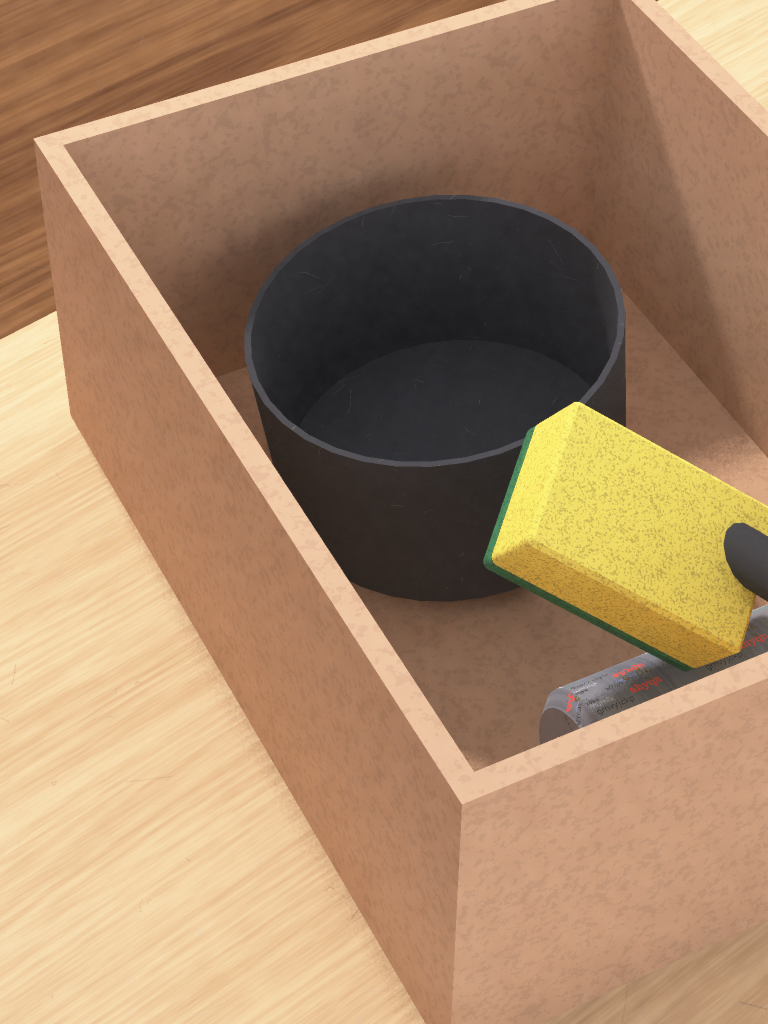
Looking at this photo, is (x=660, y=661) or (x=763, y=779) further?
(x=660, y=661)

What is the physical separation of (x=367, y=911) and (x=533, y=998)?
0.264 ft

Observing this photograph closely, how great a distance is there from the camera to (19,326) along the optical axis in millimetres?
1626

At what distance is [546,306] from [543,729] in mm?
242

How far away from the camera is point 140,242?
3.473 feet

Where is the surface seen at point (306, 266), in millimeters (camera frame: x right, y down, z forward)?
(-36, -114, 1064)

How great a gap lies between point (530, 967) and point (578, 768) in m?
0.12

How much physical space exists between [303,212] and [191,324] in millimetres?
77

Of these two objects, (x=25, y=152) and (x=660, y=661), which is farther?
(x=25, y=152)

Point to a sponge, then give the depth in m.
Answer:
(625,538), 0.873 m

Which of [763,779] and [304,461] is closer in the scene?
[763,779]

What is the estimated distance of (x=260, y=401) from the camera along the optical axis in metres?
1.00

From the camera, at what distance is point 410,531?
3.265 feet

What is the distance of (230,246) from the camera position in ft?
3.56

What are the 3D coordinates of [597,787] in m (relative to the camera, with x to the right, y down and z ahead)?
(0.074, 0.096, 0.793)

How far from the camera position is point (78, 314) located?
103.7 cm

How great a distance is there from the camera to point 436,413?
3.620ft

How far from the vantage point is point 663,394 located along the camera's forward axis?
1134 millimetres
